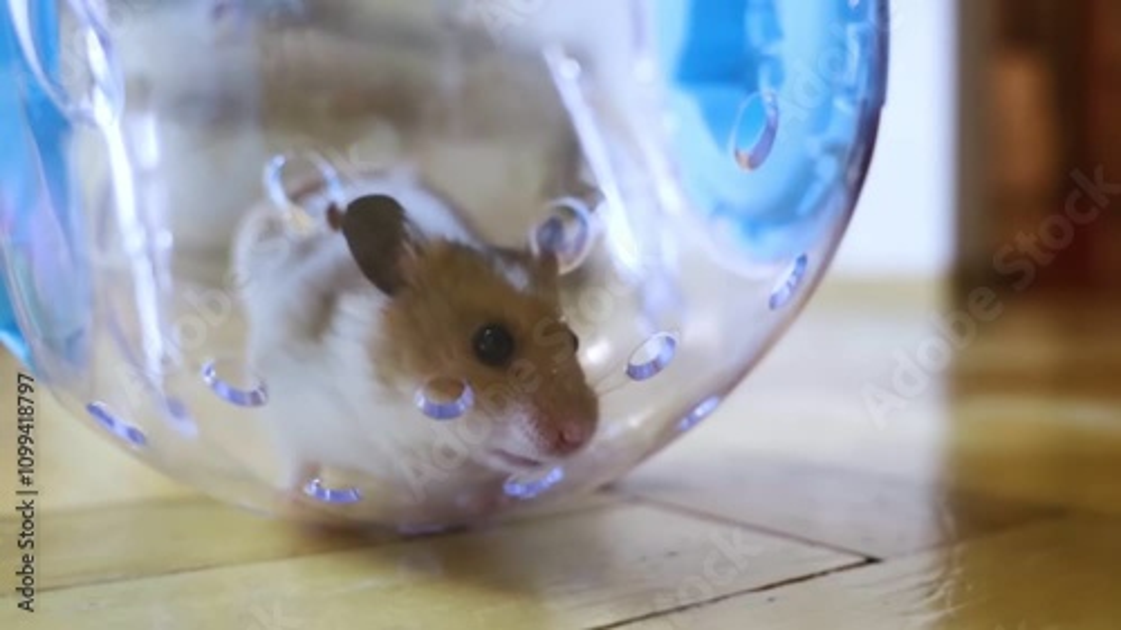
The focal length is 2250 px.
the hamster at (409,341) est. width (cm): 6.0
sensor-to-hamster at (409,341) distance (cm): 49.2
